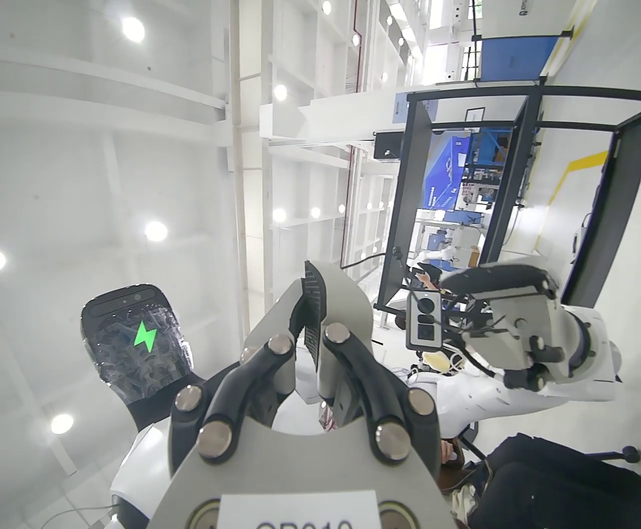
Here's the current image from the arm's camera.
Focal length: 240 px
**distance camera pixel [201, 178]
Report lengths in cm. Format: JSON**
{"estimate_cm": 272.3}

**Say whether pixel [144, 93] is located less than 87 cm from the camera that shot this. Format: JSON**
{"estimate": false}

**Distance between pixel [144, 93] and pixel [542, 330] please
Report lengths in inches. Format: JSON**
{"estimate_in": 121.6}

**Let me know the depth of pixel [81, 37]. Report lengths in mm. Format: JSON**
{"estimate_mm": 1647}

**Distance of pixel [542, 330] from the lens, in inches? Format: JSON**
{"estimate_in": 6.2}

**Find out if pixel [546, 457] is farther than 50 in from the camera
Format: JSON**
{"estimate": false}

